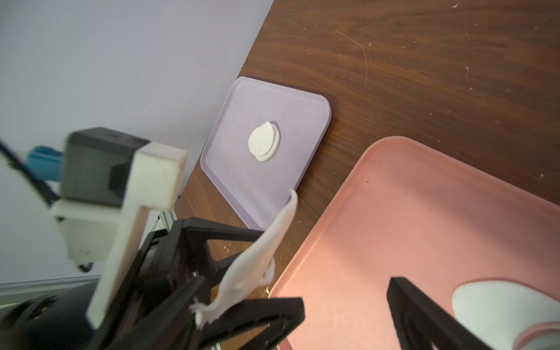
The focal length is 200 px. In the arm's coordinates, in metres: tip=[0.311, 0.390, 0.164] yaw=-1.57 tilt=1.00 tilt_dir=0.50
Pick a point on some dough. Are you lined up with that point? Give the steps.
Dough: pixel (500, 300)
Where the gripper would land, going straight down: (372, 274)
Offset right in the image ≈ 0.091 m
Offset up in the image ≈ -0.013 m
Image right, in the arm's axes = (cos(yaw), sin(yaw)) = (cos(-1.57), sin(-1.57)) = (0.001, -1.000)
Image up, in the arm's axes = (-sin(yaw), cos(yaw)) = (1.000, 0.001)
Move = offset right × image right + offset up × image up = 0.091 × (0.001, -1.000) + (-0.013) × (1.000, 0.001) = (-0.013, -0.091) m
New position = tip + move = (0.311, 0.390) + (-0.013, -0.091) = (0.298, 0.299) m
Distance to move = √((-0.013)² + (-0.091)²) = 0.092 m
Lined up (within 0.02 m)? 0.092 ≥ 0.02, so no
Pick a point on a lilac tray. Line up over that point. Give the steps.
Lilac tray: pixel (242, 187)
Where the gripper would land, going straight down: (372, 274)
Offset right in the image ≈ -0.217 m
Offset up in the image ≈ 0.129 m
Image right, in the arm's axes = (cos(yaw), sin(yaw)) = (cos(-1.57), sin(-1.57)) = (0.001, -1.000)
Image up, in the arm's axes = (-sin(yaw), cos(yaw)) = (1.000, 0.001)
Move = offset right × image right + offset up × image up = -0.217 × (0.001, -1.000) + 0.129 × (1.000, 0.001) = (0.129, 0.217) m
New position = tip + move = (0.311, 0.390) + (0.129, 0.217) = (0.440, 0.607) m
Distance to move = √(0.129² + 0.217²) = 0.252 m
Lined up to begin with (within 0.02 m)? 0.252 ≥ 0.02, so no
